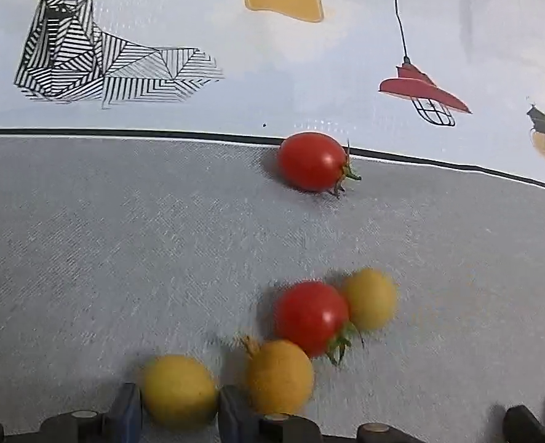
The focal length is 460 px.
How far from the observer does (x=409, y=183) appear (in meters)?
0.261

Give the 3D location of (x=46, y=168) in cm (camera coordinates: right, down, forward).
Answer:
(-11.0, -2.9, 20.6)

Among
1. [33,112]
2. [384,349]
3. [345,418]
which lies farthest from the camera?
[33,112]

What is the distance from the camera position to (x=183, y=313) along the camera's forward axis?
0.184 meters

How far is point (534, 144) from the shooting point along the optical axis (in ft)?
1.091

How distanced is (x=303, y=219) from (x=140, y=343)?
99mm

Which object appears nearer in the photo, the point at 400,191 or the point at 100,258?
the point at 100,258

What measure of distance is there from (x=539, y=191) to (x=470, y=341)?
0.514 feet

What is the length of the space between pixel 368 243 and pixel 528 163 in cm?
18.5

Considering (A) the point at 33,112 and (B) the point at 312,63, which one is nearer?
(A) the point at 33,112

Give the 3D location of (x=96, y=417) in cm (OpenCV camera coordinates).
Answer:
(-4.1, 4.6, 9.5)

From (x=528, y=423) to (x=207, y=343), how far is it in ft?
0.507

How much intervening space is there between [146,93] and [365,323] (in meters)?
0.172

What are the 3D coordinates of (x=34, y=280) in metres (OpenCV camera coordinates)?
(-0.100, 0.023, 0.173)

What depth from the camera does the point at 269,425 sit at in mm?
100

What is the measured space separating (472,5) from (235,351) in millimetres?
373

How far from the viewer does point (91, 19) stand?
0.868ft

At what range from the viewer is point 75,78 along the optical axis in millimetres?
246

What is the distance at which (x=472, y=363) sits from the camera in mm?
205

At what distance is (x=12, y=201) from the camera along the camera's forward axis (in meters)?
0.191

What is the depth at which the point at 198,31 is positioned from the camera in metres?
0.291

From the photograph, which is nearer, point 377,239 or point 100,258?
point 100,258

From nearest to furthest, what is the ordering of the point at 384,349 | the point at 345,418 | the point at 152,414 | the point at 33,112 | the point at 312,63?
the point at 152,414
the point at 345,418
the point at 384,349
the point at 33,112
the point at 312,63
